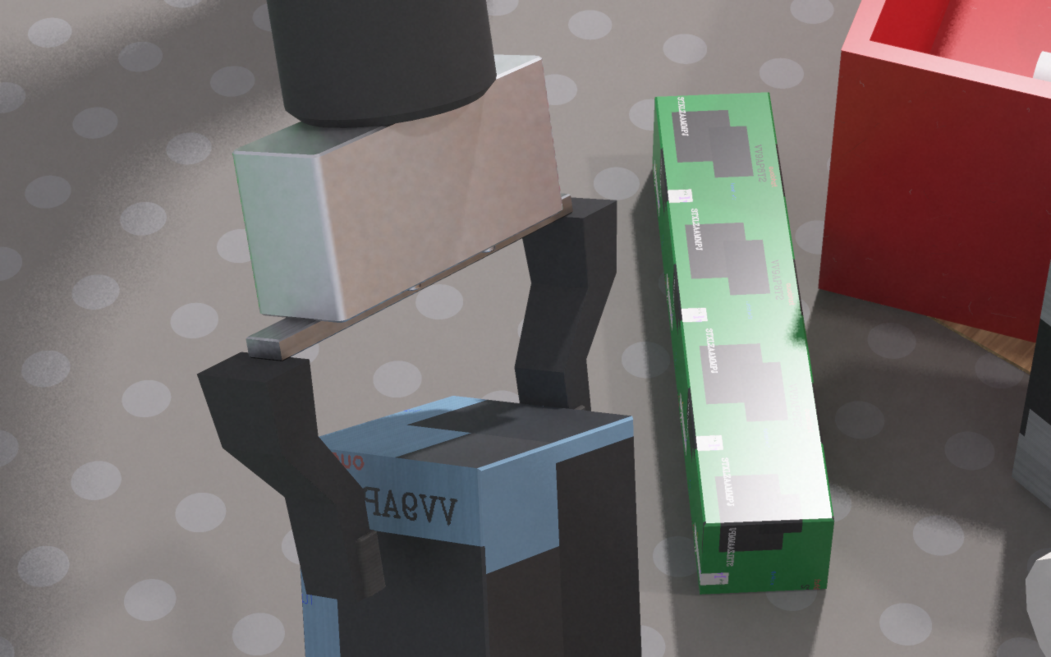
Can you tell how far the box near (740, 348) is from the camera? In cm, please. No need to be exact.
104 centimeters
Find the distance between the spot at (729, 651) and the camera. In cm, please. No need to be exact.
101 centimeters
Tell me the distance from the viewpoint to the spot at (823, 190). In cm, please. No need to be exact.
115 centimeters
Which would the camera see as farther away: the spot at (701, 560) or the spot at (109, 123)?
The spot at (109, 123)
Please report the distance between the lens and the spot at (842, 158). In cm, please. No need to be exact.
106 centimeters
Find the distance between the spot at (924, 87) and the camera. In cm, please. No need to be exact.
102 centimeters
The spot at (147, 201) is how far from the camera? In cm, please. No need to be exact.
115 centimeters
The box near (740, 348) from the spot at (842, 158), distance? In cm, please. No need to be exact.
8 centimeters
